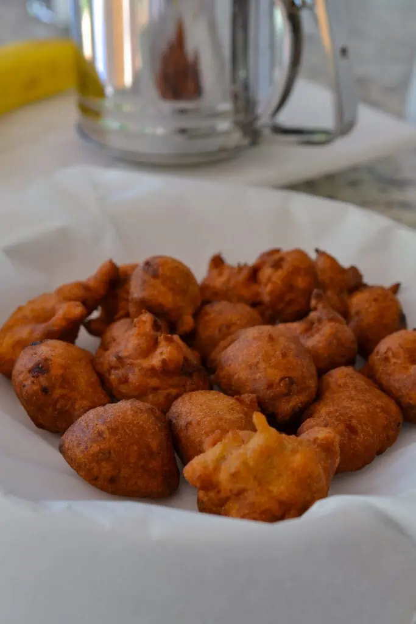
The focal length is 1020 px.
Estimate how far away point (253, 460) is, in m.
0.353
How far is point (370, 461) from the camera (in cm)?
39.9
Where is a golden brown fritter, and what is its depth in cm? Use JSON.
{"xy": [264, 473], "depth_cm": 35.4}
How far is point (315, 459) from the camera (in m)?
0.356
